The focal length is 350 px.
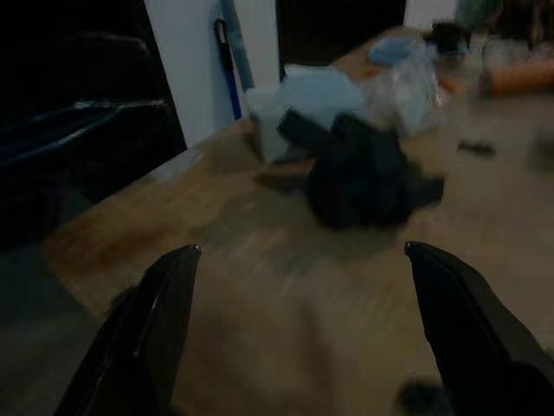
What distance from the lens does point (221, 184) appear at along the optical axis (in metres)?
0.338

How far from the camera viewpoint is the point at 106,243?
288 millimetres

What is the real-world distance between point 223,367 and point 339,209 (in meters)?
0.139

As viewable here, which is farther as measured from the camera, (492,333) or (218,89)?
(218,89)

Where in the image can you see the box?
(317, 92)

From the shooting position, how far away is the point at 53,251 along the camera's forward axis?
285mm

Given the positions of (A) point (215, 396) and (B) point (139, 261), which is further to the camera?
(B) point (139, 261)

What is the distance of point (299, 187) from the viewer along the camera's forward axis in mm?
324

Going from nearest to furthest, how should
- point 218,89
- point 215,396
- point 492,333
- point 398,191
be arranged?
point 492,333, point 215,396, point 398,191, point 218,89

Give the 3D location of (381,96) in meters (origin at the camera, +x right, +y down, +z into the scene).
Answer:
(0.118, -0.118, 0.390)

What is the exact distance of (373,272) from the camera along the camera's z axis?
0.245 meters

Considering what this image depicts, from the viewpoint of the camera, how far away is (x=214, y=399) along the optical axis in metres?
0.191

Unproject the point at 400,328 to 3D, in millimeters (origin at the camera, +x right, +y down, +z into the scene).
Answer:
(75, 75, 212)

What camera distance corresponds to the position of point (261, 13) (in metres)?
0.844

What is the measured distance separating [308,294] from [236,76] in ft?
2.342

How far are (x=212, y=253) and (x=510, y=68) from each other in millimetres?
429

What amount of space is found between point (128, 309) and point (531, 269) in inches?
10.27

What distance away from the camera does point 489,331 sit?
67 mm
